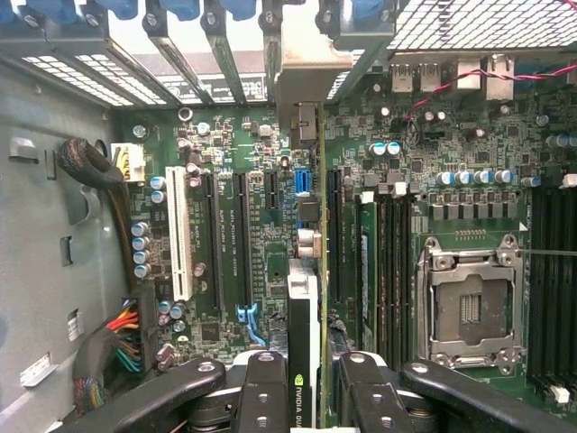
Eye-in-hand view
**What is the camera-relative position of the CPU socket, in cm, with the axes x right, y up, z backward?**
[12.7, -5.1, -24.6]

